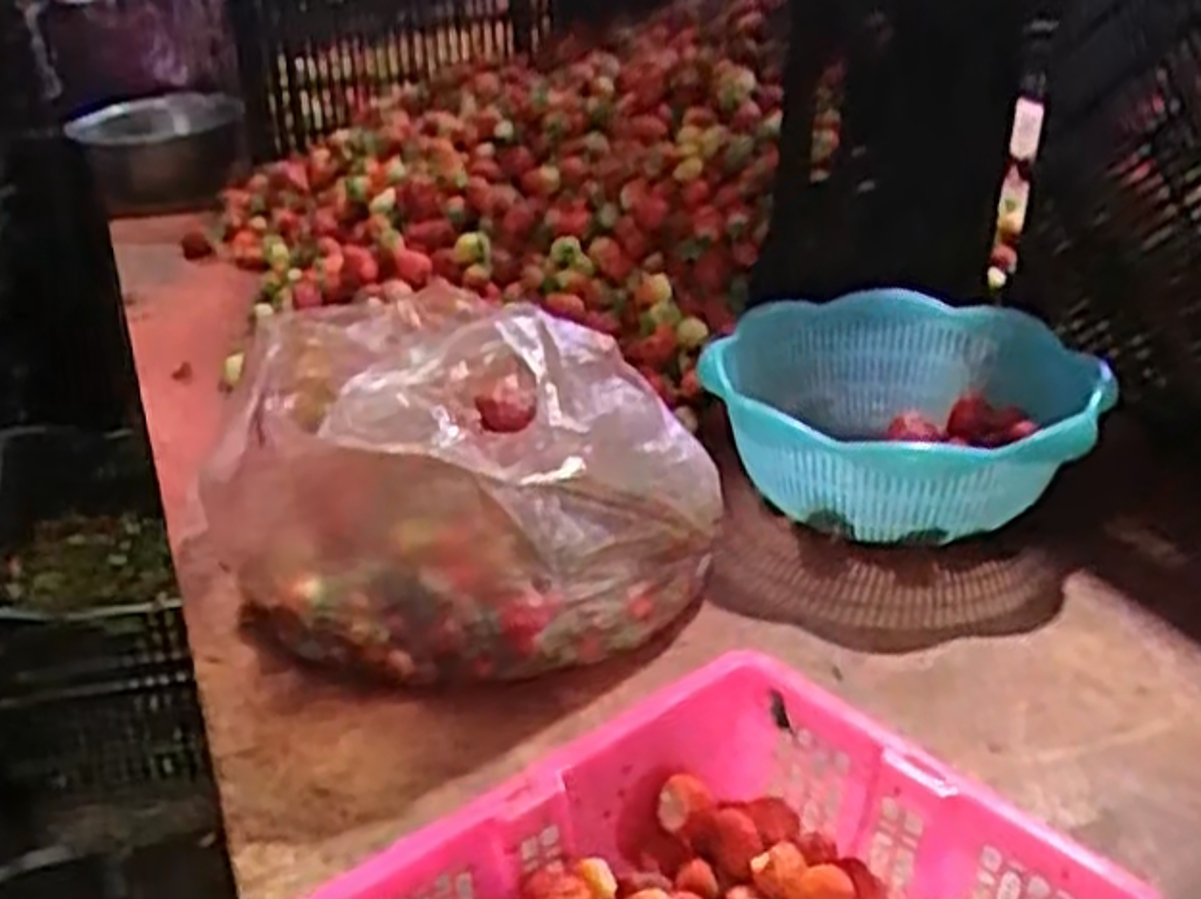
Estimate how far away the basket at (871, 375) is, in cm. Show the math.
Edge pixels: (696, 369), (1098, 441)
Real span: about 27.9 cm
Apparent span = sqrt((1098 - 696)^2 + (441 - 369)^2) = 408 px
Focal length: about 1290 px
Depth = focal length * real span / apparent span = 1290 * 27.9 / 408 = 88.2 cm
